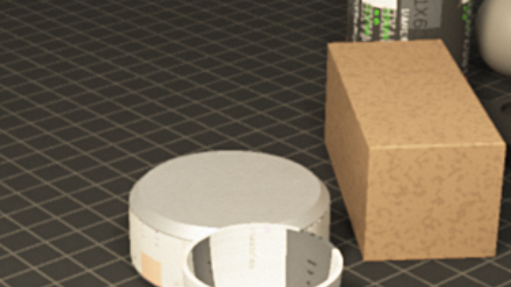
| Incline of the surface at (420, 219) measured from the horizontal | 90 deg |
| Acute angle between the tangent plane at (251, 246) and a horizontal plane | 84 deg |
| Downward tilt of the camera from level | 24 deg |
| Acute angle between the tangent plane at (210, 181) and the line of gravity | 90 deg |
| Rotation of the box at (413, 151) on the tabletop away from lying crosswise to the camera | 85 deg |
